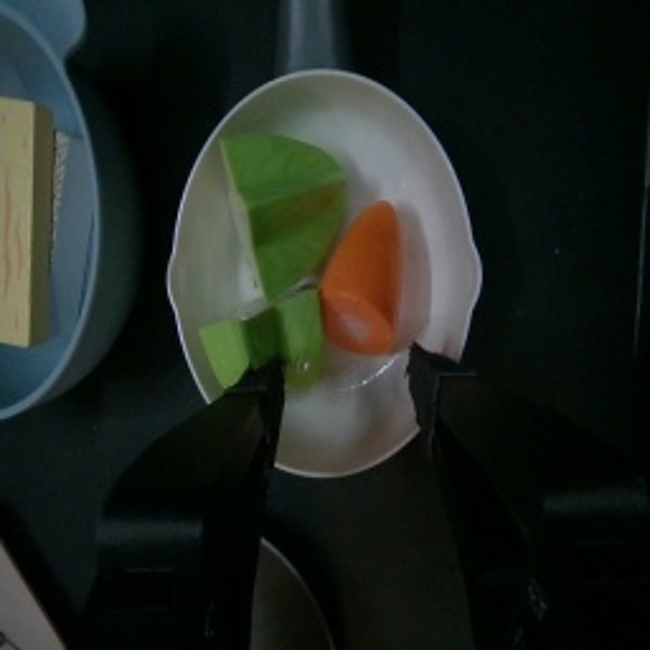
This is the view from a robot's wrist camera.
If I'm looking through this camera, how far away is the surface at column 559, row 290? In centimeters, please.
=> The camera is 16.9 centimeters from the surface at column 559, row 290.
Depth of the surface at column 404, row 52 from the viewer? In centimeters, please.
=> It's 17.4 centimeters away.
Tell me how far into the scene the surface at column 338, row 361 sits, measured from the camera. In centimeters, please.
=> The camera is 18.5 centimeters from the surface at column 338, row 361.
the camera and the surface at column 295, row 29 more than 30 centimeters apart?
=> No
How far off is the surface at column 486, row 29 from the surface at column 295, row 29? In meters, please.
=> Just about 0.081 meters.
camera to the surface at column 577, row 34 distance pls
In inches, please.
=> The camera is 6.4 inches from the surface at column 577, row 34.
